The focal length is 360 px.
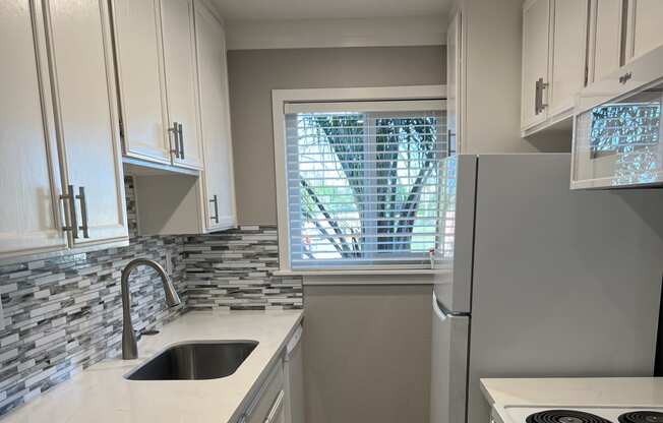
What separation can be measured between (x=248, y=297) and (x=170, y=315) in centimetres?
45

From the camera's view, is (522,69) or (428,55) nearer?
(522,69)

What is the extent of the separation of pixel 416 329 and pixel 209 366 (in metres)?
1.20

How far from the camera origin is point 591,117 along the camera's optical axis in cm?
102

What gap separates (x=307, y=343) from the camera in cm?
222

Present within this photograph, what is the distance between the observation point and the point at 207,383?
1201mm

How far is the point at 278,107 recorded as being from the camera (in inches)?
83.3

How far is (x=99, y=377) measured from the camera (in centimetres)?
128

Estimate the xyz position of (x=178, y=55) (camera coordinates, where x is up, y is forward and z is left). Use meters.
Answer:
(0.66, 1.50, 0.65)

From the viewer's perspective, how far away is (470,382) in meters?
1.33

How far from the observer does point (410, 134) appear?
217 centimetres

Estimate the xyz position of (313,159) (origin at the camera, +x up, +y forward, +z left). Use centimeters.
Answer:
(32, 221, 11)

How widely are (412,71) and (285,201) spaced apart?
1.07 m

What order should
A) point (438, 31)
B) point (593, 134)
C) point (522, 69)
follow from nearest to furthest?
point (593, 134) → point (522, 69) → point (438, 31)

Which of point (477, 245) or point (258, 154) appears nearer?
point (477, 245)

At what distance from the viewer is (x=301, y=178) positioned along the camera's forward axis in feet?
7.24

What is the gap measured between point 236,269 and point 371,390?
114 cm

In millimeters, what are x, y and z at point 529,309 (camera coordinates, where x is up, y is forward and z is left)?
(-358, 1296, -721)

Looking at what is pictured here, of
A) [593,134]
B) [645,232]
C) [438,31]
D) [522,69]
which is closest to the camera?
[593,134]

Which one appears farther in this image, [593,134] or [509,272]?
[509,272]

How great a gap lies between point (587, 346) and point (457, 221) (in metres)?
0.66

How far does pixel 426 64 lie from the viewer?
2062 millimetres

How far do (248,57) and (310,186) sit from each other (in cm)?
84
